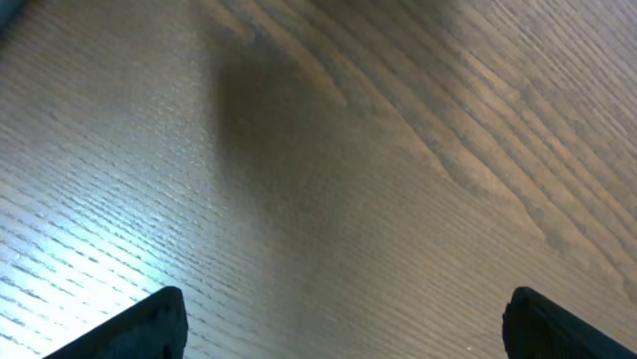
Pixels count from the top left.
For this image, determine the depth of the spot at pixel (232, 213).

8.6 in

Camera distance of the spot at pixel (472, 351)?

10.4 in

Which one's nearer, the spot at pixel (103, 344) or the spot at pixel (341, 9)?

the spot at pixel (103, 344)

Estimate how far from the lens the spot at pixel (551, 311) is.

3.0 in

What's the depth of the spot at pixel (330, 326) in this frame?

9.3 in

